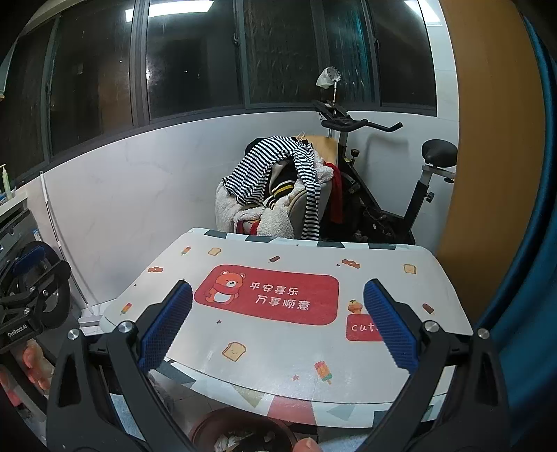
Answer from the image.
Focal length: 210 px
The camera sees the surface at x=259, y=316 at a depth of 18.5 in.
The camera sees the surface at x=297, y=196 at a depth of 35.4 in.
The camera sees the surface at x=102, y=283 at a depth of 41.0 in.
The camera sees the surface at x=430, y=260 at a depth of 22.5 in.
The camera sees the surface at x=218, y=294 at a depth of 21.3 in.
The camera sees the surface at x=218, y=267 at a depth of 25.5 in.
